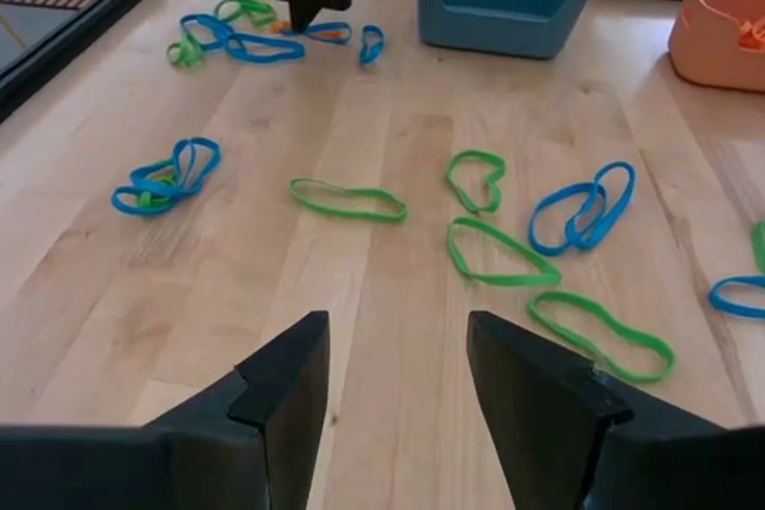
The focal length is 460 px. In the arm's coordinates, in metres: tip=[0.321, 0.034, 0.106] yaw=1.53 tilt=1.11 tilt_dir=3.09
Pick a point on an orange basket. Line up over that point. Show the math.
Orange basket: at (740, 37)
Where the gripper would land: (378, 489)
Offset right in the picture ~ 0.301 m
Offset up in the picture ~ 0.325 m
Picture right, in the arm's axes = (cos(yaw), sin(yaw)) = (cos(1.53), sin(1.53)) = (0.041, 0.999)
Picture up, in the arm's axes = (-sin(yaw), cos(yaw)) = (-0.999, 0.041)
Move = offset right * picture right + offset up * picture up = 0.301 * (0.041, 0.999) + 0.325 * (-0.999, 0.041) = (-0.312, 0.314) m
New position = tip + move = (0.321, 0.034) + (-0.312, 0.314) = (0.009, 0.348) m
Distance to move = sqrt((-0.312)**2 + 0.314**2) = 0.443 m
Lined up to begin with (within 0.02 m)? 0.443 >= 0.02, so no
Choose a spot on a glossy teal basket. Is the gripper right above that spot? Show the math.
Glossy teal basket: at (513, 27)
Where the gripper would land: (378, 489)
Offset right in the picture ~ 0.128 m
Offset up in the picture ~ 0.368 m
Picture right, in the arm's axes = (cos(yaw), sin(yaw)) = (cos(1.53), sin(1.53)) = (0.041, 0.999)
Picture up, in the arm's axes = (-sin(yaw), cos(yaw)) = (-0.999, 0.041)
Move = offset right * picture right + offset up * picture up = 0.128 * (0.041, 0.999) + 0.368 * (-0.999, 0.041) = (-0.362, 0.143) m
New position = tip + move = (0.321, 0.034) + (-0.362, 0.143) = (-0.041, 0.177) m
Distance to move = sqrt((-0.362)**2 + 0.143**2) = 0.389 m
Lined up (within 0.02 m)? 0.389 >= 0.02, so no
